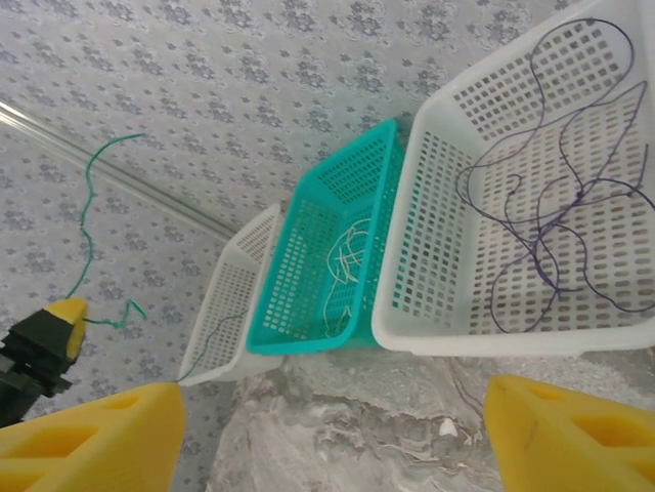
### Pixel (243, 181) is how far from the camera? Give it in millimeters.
833 mm

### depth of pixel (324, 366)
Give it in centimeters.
61.7 cm

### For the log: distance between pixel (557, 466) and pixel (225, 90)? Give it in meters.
0.675 m

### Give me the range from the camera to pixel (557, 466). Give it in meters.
0.066 m

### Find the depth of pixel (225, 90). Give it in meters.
0.642 m

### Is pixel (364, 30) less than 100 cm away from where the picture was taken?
yep

